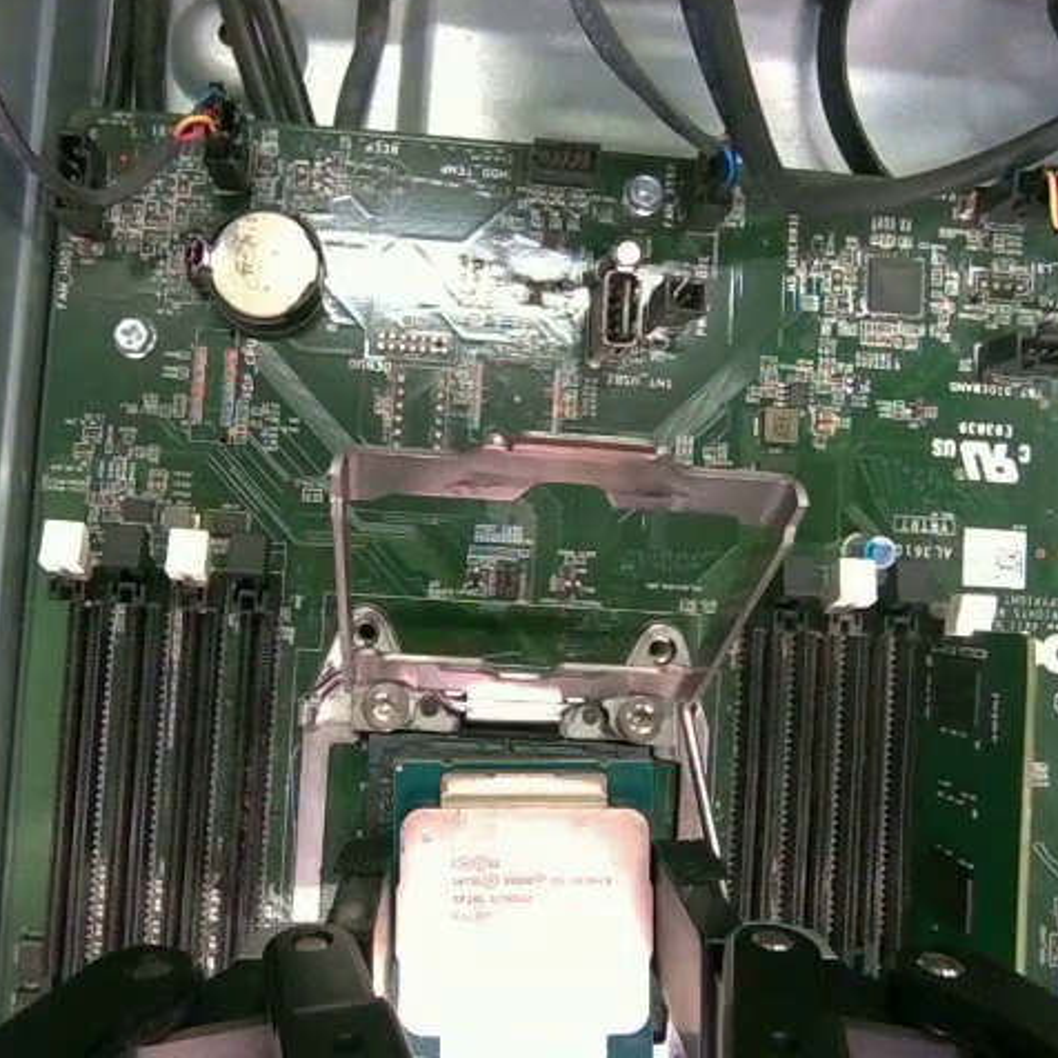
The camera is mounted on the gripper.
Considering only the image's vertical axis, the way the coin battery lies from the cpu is up.
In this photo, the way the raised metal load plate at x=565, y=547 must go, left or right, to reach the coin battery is left.
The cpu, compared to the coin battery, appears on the right side in the image.
